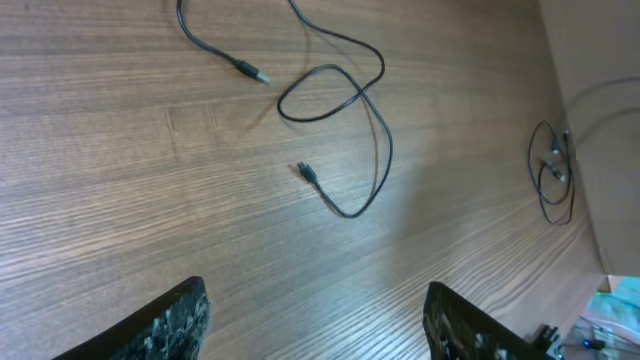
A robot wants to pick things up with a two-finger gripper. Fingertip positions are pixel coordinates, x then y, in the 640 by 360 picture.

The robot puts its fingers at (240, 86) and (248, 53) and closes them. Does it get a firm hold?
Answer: Yes

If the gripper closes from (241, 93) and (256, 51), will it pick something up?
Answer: Yes

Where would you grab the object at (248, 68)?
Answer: [[244, 84], [251, 58]]

